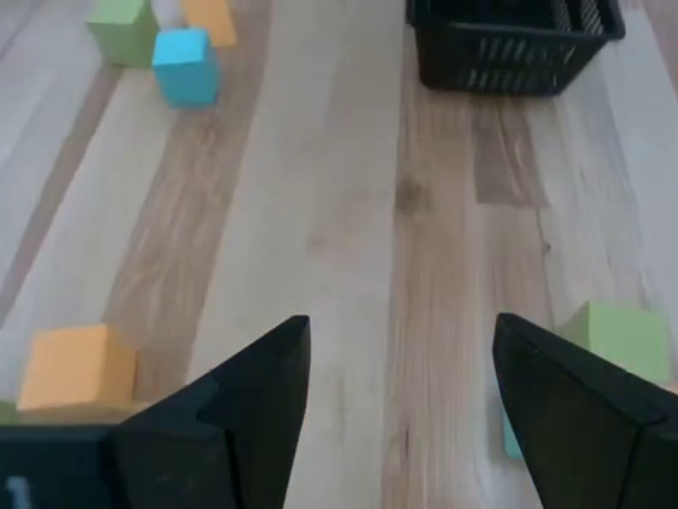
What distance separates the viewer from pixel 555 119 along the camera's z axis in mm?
271

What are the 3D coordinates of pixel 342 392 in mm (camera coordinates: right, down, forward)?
(2, 60, 197)

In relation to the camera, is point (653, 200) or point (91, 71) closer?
point (653, 200)

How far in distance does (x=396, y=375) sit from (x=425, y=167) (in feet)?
0.39

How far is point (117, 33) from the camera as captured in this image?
28.2cm

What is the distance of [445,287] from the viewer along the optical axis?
0.718 ft

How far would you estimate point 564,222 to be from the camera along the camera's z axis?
0.23 metres

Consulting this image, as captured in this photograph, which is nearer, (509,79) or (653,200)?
(653,200)

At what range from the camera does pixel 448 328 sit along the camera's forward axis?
209 millimetres

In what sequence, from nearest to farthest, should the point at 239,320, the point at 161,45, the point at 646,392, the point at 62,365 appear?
the point at 646,392 → the point at 62,365 → the point at 239,320 → the point at 161,45

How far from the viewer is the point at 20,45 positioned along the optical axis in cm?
31.6

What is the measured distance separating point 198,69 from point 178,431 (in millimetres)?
250

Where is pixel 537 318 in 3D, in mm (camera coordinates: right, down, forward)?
(94, 30, 210)

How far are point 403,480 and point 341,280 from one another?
3.61 inches

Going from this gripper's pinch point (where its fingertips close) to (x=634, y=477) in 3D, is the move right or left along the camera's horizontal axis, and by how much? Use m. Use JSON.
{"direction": "right", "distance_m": 0.022}

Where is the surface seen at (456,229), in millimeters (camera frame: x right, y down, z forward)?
(62, -13, 235)

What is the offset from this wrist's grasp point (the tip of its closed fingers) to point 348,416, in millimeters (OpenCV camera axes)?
(-12, 49, 83)

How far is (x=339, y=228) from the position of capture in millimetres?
237

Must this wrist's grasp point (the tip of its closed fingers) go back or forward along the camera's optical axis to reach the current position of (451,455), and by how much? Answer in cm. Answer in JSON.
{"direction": "forward", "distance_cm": 7.4}

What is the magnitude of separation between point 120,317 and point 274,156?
0.383ft

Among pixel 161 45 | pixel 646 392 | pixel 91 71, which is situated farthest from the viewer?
pixel 91 71

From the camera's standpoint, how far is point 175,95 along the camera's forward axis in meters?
0.28

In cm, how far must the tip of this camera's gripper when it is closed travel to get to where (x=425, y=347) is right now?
10.2

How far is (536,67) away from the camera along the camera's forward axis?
10.13 inches

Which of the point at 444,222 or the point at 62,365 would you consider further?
the point at 444,222

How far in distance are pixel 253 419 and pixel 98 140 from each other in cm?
25.7

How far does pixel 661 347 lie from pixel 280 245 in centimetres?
17.3
